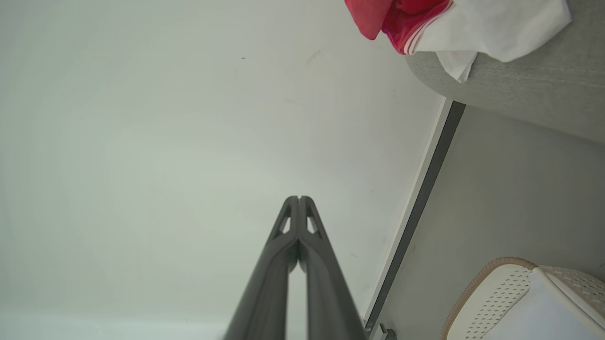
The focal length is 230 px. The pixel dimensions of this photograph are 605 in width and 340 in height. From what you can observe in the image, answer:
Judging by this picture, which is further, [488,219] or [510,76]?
[488,219]

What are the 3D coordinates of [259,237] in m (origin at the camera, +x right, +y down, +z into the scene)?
(-0.145, 0.174, 0.798)

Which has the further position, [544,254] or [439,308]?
[439,308]

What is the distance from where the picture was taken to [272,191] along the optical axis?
718mm

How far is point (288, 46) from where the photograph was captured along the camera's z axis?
535mm

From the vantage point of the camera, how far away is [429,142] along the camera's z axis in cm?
66.6

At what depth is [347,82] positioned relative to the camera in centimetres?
58.2

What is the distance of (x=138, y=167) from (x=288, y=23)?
0.548 m

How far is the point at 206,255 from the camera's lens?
32.29 inches

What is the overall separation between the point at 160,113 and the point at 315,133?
40.3cm

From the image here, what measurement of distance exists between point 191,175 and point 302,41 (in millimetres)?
466

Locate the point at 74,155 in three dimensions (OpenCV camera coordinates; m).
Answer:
(-0.616, -0.086, 0.610)

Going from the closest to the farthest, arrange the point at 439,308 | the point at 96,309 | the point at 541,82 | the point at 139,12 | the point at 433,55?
the point at 541,82 → the point at 433,55 → the point at 139,12 → the point at 439,308 → the point at 96,309

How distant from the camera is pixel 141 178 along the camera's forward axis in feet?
2.172

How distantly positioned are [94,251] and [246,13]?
34.78 inches

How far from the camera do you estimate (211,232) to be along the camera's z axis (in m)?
0.774

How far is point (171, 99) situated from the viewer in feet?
1.873

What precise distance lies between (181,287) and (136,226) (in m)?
0.309

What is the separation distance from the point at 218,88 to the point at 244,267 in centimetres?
61.7

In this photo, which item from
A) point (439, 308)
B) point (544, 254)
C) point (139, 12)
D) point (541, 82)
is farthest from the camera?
point (439, 308)

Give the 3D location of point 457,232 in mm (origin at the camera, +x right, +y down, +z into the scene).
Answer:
(439, 129, 638)

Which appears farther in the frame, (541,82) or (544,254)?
(544,254)

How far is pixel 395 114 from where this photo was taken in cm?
62.9
